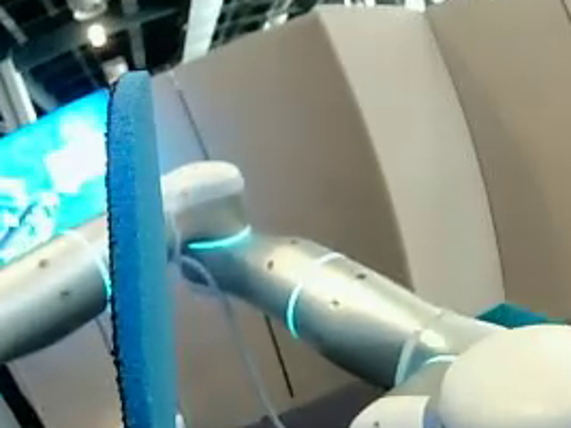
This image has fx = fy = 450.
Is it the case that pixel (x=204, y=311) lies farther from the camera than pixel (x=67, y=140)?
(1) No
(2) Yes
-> (2) Yes
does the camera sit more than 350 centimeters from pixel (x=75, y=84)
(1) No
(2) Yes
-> (2) Yes
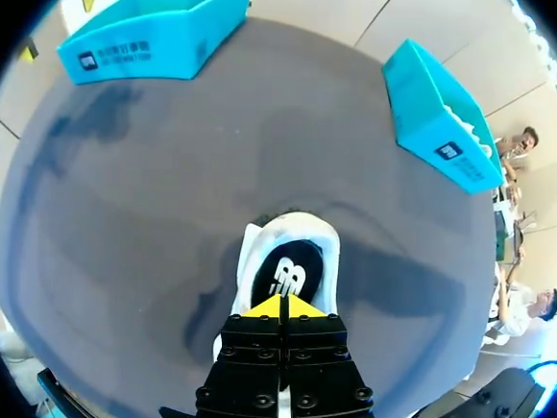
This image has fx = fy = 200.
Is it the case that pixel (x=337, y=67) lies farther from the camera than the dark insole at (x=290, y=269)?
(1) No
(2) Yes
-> (2) Yes
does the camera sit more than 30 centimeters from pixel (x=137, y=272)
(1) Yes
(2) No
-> (2) No
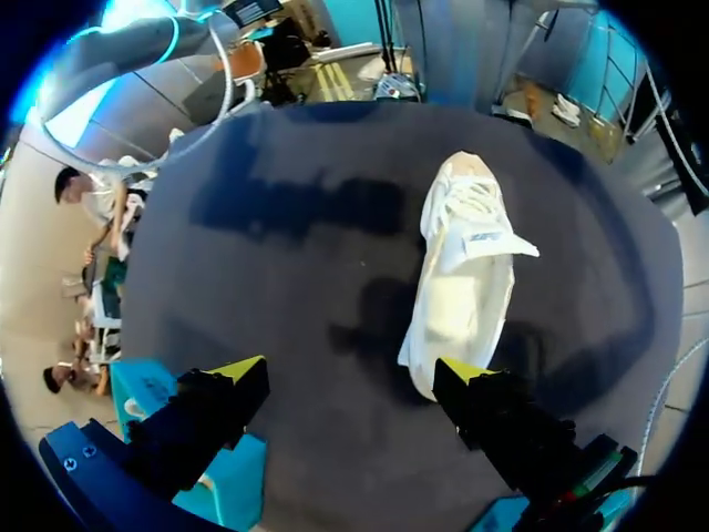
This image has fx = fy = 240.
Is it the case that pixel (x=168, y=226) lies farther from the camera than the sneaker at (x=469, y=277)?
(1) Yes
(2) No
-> (1) Yes
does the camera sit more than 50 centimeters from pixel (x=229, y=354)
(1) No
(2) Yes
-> (1) No
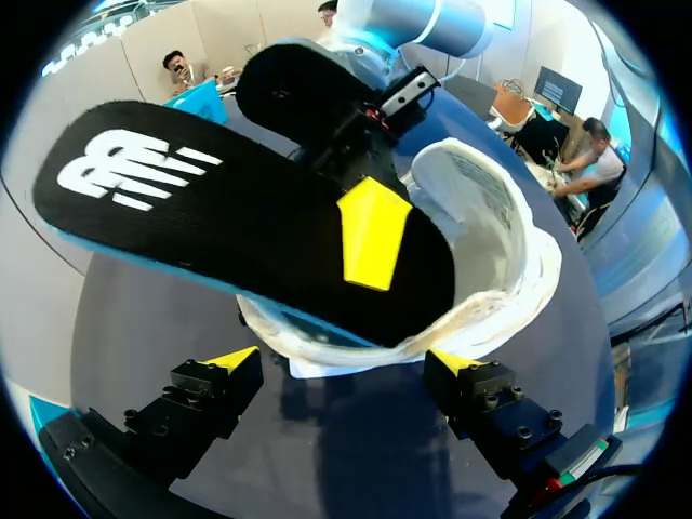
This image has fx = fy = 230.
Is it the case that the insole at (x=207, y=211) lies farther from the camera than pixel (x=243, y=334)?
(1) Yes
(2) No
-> (2) No
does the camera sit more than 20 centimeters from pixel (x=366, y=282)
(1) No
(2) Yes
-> (1) No
